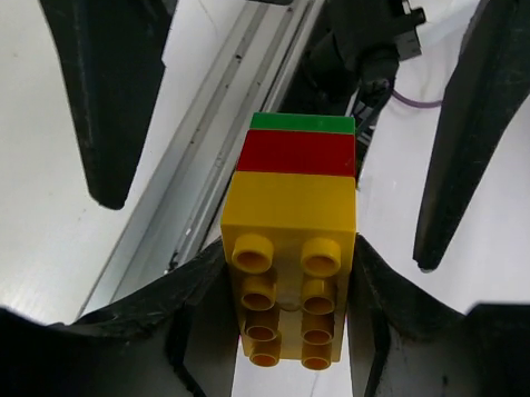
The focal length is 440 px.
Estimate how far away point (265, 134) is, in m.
0.13
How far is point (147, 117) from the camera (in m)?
0.13
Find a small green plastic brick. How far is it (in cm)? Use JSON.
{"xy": [263, 121], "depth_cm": 13.3}
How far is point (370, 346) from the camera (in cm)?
8.4
